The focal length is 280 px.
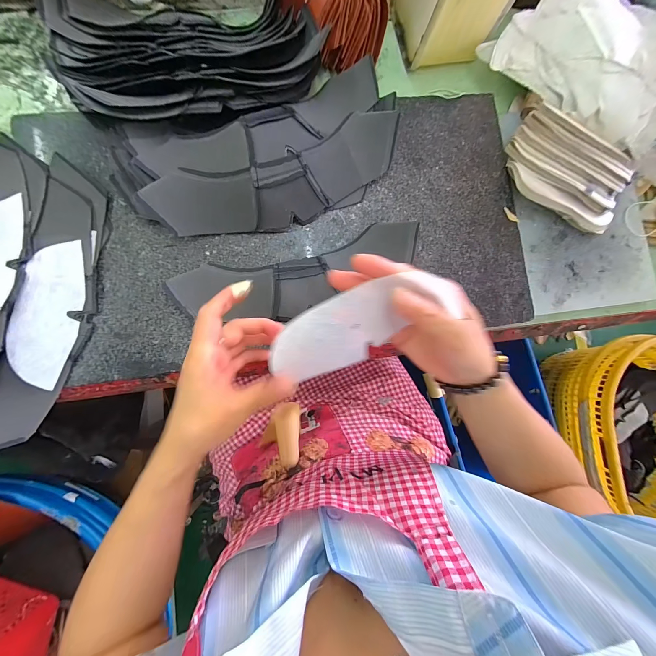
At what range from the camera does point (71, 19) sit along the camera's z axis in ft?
1.205

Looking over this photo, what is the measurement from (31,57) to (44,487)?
0.632 metres

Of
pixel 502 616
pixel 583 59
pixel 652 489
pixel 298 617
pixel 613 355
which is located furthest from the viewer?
pixel 652 489

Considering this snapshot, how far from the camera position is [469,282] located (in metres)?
0.383

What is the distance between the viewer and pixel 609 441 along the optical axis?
824 millimetres

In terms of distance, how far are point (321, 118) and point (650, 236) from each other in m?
0.517

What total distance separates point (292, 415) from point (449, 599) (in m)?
0.248

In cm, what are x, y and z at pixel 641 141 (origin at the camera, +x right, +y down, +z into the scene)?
(46.3, -27.6, 41.9)

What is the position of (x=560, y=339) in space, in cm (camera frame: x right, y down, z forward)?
(98.3, 4.7, 120.3)

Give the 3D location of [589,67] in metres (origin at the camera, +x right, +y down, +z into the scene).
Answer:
(0.356, -0.355, 0.387)

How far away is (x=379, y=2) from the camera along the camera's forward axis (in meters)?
0.359

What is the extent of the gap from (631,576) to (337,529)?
18.1 cm

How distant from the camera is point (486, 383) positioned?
0.239 m

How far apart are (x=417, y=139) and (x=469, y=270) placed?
0.197 m

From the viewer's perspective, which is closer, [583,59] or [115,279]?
[115,279]

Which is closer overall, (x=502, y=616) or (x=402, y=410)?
(x=502, y=616)

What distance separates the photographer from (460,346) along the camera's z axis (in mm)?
214

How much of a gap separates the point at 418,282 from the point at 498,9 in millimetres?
452

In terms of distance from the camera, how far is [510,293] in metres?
0.388

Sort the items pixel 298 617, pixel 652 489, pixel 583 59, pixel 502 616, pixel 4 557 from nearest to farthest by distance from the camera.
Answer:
1. pixel 502 616
2. pixel 298 617
3. pixel 583 59
4. pixel 4 557
5. pixel 652 489

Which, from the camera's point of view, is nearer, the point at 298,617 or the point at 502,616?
the point at 502,616

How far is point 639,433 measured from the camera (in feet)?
3.395

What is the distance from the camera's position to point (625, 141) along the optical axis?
0.419 meters
